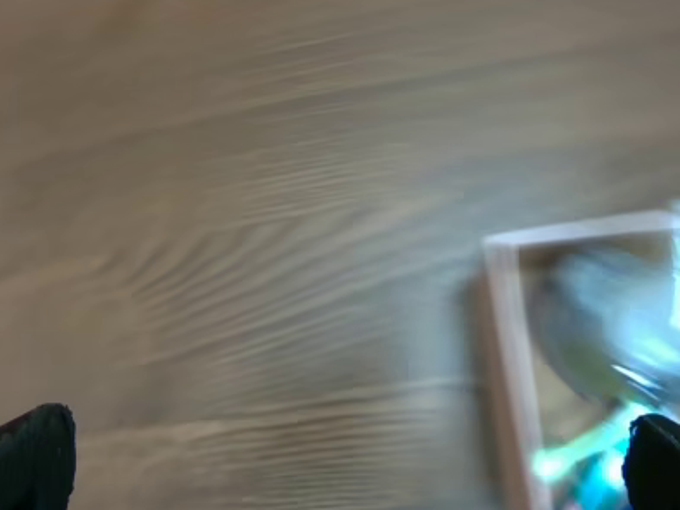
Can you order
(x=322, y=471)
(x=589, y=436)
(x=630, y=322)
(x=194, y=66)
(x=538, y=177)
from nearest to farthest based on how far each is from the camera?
(x=630, y=322)
(x=589, y=436)
(x=322, y=471)
(x=538, y=177)
(x=194, y=66)

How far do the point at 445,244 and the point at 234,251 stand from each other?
14.5 centimetres

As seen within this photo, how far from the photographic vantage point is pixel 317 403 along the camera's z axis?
0.365m

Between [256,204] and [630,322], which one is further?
[256,204]

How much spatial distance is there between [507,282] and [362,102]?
0.197 meters

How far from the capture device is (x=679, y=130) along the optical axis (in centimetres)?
37.7

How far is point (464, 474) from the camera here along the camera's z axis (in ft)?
1.138

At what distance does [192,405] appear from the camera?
1.226 ft

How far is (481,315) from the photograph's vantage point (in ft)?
1.198

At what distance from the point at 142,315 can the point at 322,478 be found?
162 millimetres

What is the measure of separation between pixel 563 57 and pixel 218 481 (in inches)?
14.73

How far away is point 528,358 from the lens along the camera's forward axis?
1.167 feet

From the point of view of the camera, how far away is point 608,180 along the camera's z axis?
375 millimetres

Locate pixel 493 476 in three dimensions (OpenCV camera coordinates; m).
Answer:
(0.094, 0.135, 0.344)

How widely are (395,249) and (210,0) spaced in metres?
0.250

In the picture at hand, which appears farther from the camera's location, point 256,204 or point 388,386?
point 256,204

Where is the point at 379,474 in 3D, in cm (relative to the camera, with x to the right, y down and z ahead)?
(2.5, 13.6, 35.2)

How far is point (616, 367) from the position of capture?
0.826 ft

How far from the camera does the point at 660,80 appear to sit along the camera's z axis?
15.17 inches

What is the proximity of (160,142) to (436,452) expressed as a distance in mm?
291

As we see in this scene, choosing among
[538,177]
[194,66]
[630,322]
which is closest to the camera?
[630,322]

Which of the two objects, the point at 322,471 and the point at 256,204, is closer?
the point at 322,471

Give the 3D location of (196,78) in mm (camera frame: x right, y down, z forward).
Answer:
(-109, -135, 427)
